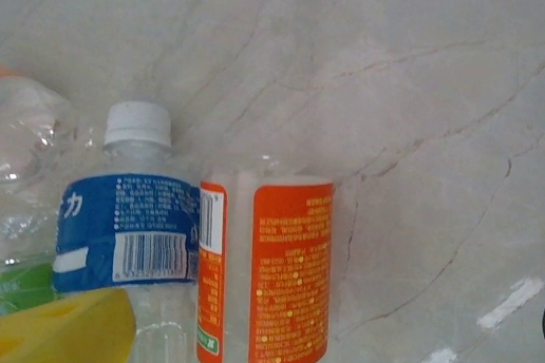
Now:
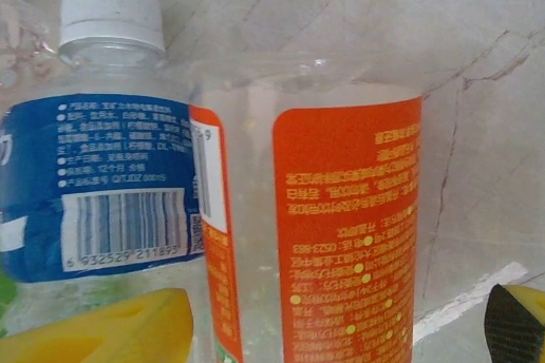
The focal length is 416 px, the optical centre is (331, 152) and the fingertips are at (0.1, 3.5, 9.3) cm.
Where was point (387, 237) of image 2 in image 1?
[312, 259]
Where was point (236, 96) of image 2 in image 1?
[233, 178]
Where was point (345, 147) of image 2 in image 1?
[291, 206]
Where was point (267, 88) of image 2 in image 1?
[248, 174]
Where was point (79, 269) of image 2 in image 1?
[123, 280]
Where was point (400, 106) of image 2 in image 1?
[320, 186]
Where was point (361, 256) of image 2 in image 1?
[297, 268]
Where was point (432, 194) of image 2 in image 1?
[342, 247]
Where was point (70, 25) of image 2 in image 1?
[113, 131]
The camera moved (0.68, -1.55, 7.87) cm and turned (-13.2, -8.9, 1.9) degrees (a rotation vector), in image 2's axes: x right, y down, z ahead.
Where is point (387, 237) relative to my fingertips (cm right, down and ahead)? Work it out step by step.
In image 1: (312, 259)
Lens distortion: small
With the camera's turn undone = (312, 259) rotated by (13.2, 8.9, -1.9) degrees = (379, 161)
Parallax in y = 161 - 237 = -76 px
Pixels from centre = 161 - 152 = 9 px
Depth = (focal length * move down - pixels from centre * move ahead) / parallax = (416 * (-1.55) - 9 * 7.87) / (-76) = (-644.8 - 70.83) / (-76) = -715.63 / (-76) = 9.4 cm
Right of the camera = (x - centre x) * depth / focal length = (387 - 331) * 9.4 / 416 = 1.3 cm
Down from the camera = (y - centre y) * depth / focal length = (237 - 152) * 9.4 / 416 = 1.9 cm
Offset = (right, down, depth) - fingertips = (1.3, 1.9, 9.4) - (0.1, 3.5, 9.3) = (1.2, -1.6, 0.1) cm
Is that point where the fingertips would close? maybe
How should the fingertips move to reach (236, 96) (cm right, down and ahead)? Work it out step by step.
In image 1: (233, 178)
Lens distortion: small
With the camera's turn undone = (233, 178) rotated by (13.2, 8.9, -1.9) degrees = (298, 84)
Parallax in x = 298 - 236 = 62 px
Pixels from centre = 298 - 331 = -33 px
Depth = (focal length * move right - pixels from centre * move ahead) / parallax = (416 * 0.68 - (-33) * 7.87) / 62 = (282.88 - (-259.71)) / 62 = 542.59 / 62 = 8.8 cm
Right of the camera = (x - centre x) * depth / focal length = (236 - 331) * 8.8 / 416 = -2.0 cm
Down from the camera = (y - centre y) * depth / focal length = (96 - 152) * 8.8 / 416 = -1.2 cm
Offset = (right, down, depth) - fingertips = (-2.0, -1.2, 8.8) - (0.1, 3.5, 9.3) = (-2.1, -4.7, -0.5) cm
Is that point where the fingertips would close? no
